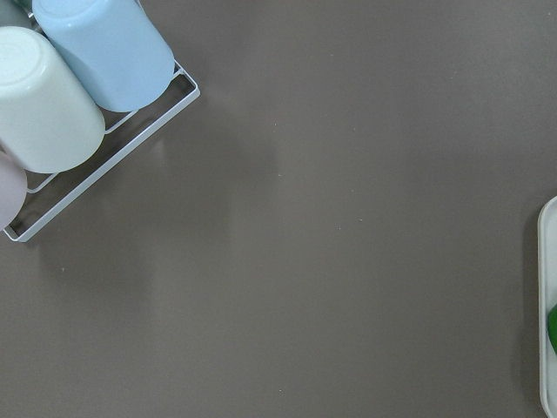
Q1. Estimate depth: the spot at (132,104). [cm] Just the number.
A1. 31.4

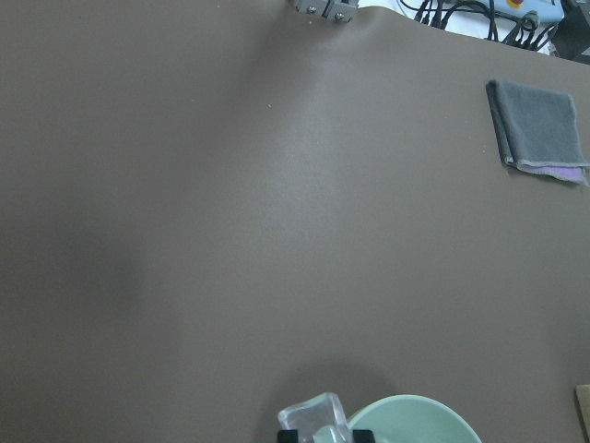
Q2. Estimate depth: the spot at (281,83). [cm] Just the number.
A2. 42.8

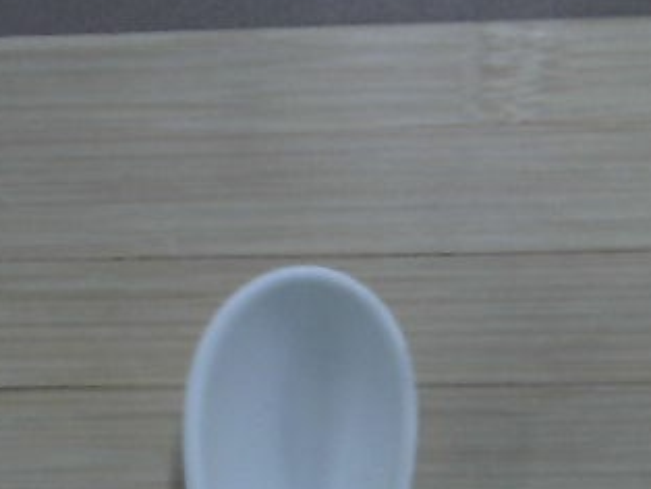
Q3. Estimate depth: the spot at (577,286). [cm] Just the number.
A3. 16.9

